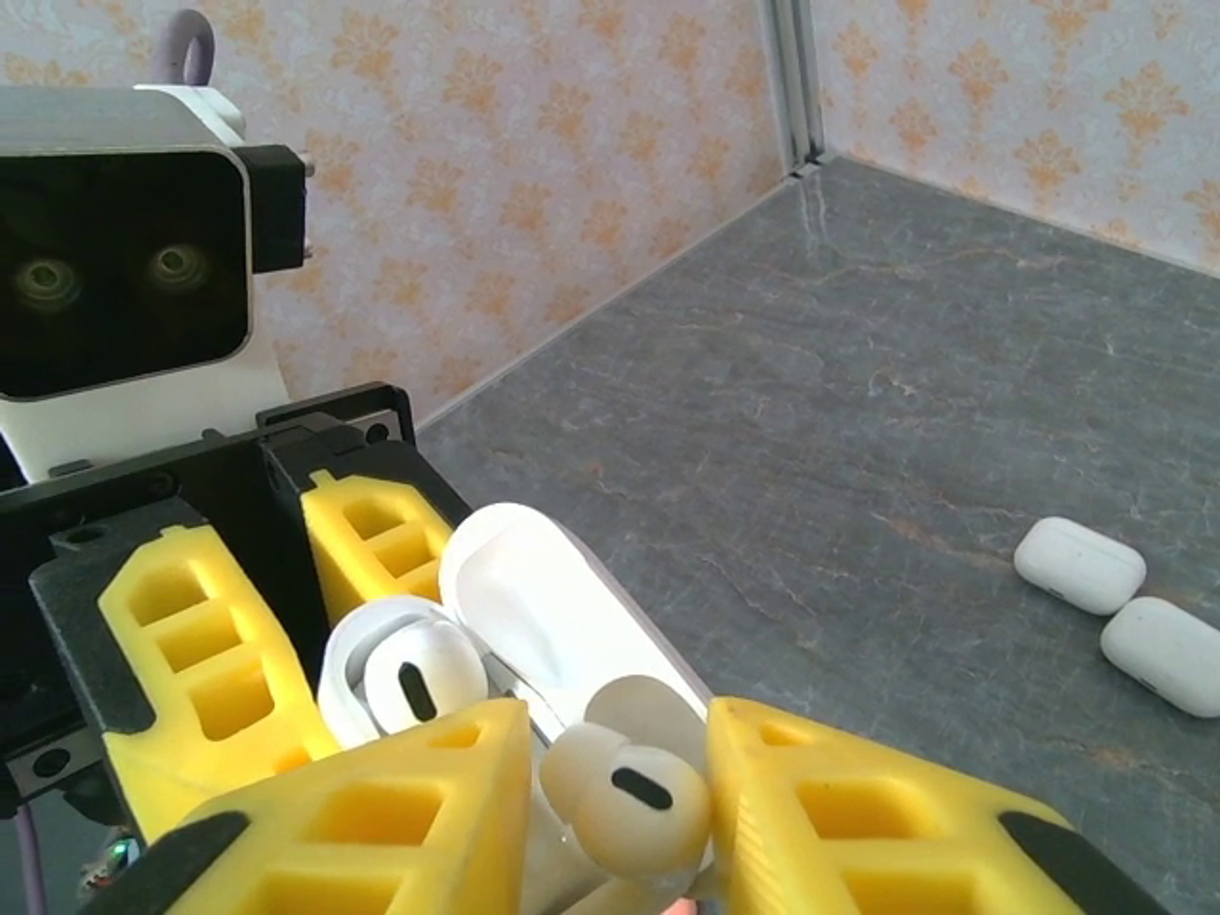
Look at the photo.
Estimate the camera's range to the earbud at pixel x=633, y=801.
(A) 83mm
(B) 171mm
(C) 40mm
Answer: (A)
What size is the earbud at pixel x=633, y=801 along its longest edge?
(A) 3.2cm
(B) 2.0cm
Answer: (B)
